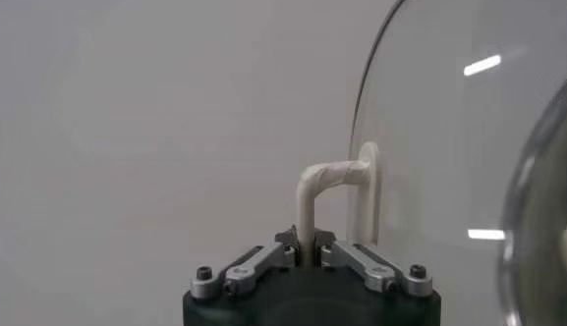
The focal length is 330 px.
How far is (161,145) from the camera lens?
1.937ft

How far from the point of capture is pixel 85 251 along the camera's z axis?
1.833 feet

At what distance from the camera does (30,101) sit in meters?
0.610

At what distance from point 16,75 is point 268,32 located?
0.494 metres

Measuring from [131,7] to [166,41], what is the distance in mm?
104

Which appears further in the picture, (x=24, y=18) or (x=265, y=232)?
(x=24, y=18)

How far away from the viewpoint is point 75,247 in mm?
561

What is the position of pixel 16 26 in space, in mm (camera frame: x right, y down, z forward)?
(-532, -272, 640)

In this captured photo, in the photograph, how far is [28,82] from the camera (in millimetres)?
617

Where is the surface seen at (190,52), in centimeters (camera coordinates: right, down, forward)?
(-18.0, -21.3, 62.3)

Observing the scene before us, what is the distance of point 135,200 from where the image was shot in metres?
0.573

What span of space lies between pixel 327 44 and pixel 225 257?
430 mm

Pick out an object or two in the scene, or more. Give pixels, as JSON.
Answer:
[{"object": "cover", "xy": [440, 145]}]

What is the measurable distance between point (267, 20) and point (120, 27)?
0.290 meters

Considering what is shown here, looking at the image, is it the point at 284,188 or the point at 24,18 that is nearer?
the point at 284,188

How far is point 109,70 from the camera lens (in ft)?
2.027

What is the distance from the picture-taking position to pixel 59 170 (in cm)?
58.5
